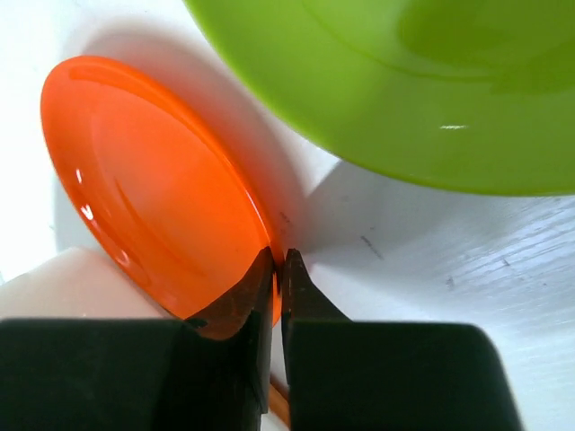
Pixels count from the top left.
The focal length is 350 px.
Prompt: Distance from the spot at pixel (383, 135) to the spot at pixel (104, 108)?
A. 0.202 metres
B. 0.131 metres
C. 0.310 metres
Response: B

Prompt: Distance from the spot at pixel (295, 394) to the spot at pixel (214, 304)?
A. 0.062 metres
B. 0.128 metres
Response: A

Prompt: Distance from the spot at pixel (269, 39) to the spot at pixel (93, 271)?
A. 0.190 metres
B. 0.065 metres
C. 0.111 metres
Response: A

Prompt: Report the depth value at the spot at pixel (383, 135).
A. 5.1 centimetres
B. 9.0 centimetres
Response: B

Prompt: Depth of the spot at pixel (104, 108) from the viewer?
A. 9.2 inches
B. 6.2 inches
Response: B

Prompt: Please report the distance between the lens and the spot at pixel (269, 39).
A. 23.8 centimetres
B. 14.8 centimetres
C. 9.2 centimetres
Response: C

